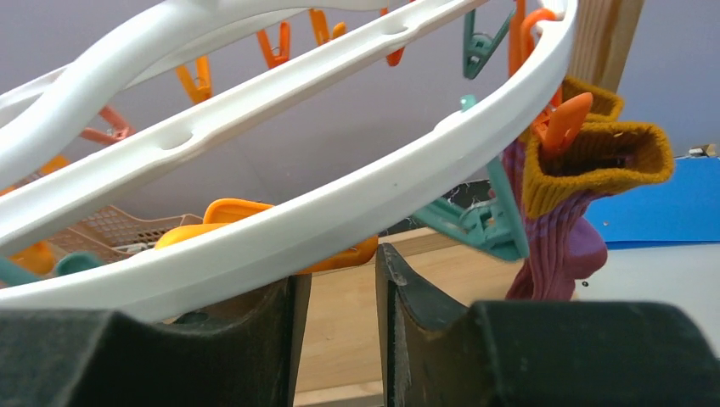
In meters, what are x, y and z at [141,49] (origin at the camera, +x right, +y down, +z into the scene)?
(-0.098, -0.071, 0.164)

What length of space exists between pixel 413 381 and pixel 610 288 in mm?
532

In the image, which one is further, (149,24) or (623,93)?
(623,93)

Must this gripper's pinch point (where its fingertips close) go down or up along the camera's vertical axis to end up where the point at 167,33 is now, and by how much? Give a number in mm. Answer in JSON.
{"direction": "up", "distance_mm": 98}

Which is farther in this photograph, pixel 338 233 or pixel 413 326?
pixel 338 233

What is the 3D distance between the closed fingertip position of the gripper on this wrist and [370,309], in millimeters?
452

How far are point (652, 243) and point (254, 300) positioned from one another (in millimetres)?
596

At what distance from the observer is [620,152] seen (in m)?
0.155

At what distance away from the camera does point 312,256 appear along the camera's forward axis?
87mm

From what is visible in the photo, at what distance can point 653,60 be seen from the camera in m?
0.503

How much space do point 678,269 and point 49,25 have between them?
945mm

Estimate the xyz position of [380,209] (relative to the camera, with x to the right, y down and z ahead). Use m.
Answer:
(0.005, 0.001, 0.088)

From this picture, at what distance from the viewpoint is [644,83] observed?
52.8 cm

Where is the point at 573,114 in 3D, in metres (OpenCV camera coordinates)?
(0.082, -0.036, 0.140)

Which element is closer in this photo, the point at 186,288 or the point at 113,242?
the point at 186,288

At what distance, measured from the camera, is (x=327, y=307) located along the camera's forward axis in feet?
1.971

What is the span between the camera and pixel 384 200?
0.288 feet

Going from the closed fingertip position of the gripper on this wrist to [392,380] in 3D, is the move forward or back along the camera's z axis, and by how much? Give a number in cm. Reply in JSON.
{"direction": "back", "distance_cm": 4.9}

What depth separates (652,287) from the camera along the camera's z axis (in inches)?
18.57

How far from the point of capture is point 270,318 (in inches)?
3.43

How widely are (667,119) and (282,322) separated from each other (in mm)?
703

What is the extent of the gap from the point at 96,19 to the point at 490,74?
58.0 centimetres

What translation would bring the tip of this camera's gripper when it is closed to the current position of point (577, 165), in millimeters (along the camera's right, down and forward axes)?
(102, -36, 9)

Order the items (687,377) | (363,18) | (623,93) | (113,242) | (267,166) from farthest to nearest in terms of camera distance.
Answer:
1. (113,242)
2. (267,166)
3. (623,93)
4. (363,18)
5. (687,377)

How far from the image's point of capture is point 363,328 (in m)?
0.560

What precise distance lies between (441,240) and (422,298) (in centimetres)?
52.3

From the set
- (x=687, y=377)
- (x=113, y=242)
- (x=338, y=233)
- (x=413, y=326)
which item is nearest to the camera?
(x=687, y=377)
